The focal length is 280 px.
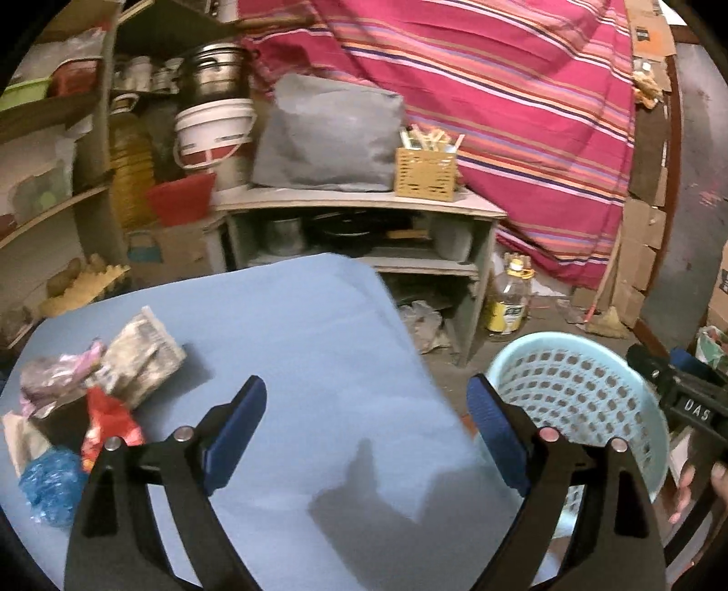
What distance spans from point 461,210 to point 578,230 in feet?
2.856

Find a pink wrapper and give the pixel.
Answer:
[60,372]

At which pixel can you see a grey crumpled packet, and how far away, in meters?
(141, 354), 0.221 meters

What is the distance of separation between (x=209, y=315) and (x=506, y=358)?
37.5 centimetres

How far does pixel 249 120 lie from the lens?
78.9cm

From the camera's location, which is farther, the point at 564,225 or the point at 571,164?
the point at 564,225

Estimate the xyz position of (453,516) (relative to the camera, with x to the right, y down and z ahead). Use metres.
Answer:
(0.063, 0.154, 0.146)

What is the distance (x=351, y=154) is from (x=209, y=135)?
0.506m

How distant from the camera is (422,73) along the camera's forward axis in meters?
0.749

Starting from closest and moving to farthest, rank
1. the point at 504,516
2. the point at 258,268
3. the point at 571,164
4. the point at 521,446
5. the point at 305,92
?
the point at 521,446 < the point at 504,516 < the point at 258,268 < the point at 305,92 < the point at 571,164

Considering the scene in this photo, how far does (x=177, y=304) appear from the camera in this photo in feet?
1.204

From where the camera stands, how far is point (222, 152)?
2.510 feet

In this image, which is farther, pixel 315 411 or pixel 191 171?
pixel 191 171

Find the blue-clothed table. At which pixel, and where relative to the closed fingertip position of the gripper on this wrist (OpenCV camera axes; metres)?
[318, 345], offset (-0.052, 0.017, 0.178)

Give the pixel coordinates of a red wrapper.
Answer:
[109,422]

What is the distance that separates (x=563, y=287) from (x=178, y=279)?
1.782 m

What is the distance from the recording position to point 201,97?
635 mm

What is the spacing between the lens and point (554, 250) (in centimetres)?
109.7

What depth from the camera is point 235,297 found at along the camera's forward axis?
389 millimetres

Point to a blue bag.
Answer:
(51,481)

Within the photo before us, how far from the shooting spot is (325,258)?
1.623 ft

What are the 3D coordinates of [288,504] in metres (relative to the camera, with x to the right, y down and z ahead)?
(-0.055, 0.149, 0.157)
